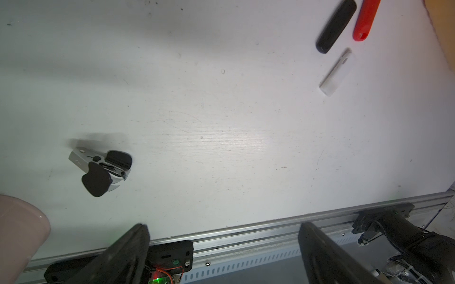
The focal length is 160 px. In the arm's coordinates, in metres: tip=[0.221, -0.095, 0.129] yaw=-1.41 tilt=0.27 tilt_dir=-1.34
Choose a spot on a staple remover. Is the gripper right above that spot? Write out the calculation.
Staple remover: pixel (98, 171)
Spot straight below the gripper: (200, 140)
Error right in the picture ~ -0.100 m
Error up in the picture ~ -0.002 m
Picture right, in the arm's axes = (cos(yaw), sin(yaw)) = (cos(-1.41), sin(-1.41)) = (0.160, -0.987)
Picture up, in the arm's axes = (-sin(yaw), cos(yaw)) = (0.987, 0.160)
Move = error right * picture right + error up * picture up = -0.100 * (0.160, -0.987) + (-0.002) * (0.987, 0.160) = (-0.018, 0.098) m
New position = tip + move = (0.221, -0.095) + (-0.018, 0.098) = (0.203, 0.003) m
Distance to move = sqrt((-0.018)**2 + 0.098**2) = 0.100 m
Lined up (within 0.02 m)? 0.100 >= 0.02, so no
